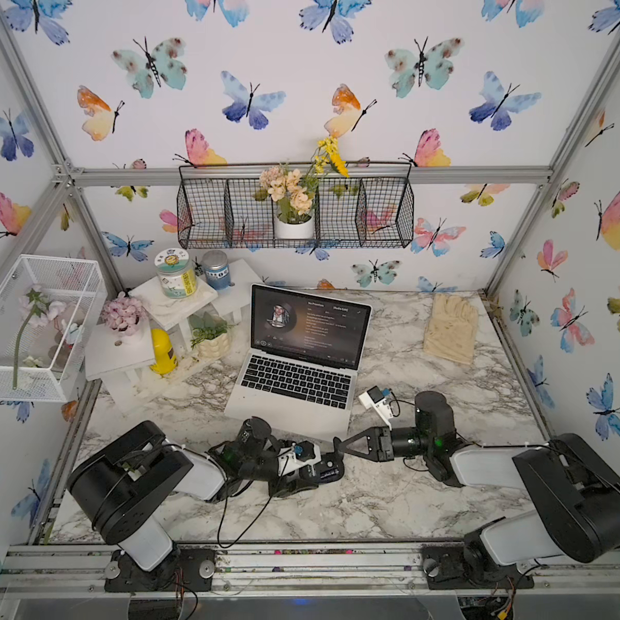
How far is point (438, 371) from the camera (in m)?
1.050
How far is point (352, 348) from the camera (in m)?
0.995
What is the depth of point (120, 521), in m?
0.437
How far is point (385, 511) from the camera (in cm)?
82.6
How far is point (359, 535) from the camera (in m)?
0.799
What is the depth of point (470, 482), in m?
0.639
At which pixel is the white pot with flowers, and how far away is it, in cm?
(293, 191), 82.6 cm
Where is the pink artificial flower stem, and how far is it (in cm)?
(36, 305), 76.0 cm
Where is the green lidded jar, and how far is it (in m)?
(179, 273), 0.847 m
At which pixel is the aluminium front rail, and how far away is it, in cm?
(275, 569), 76.2 cm
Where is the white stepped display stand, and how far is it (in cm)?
(107, 356), 102.5 cm
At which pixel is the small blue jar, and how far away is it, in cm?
(215, 262), 98.5 cm
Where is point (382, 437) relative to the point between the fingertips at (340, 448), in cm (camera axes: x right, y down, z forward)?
7.4, -3.5, -4.8
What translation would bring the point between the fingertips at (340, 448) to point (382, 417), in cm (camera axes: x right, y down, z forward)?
8.3, -6.6, -1.3
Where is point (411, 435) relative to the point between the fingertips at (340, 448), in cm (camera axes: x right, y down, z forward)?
13.4, -3.6, -3.4
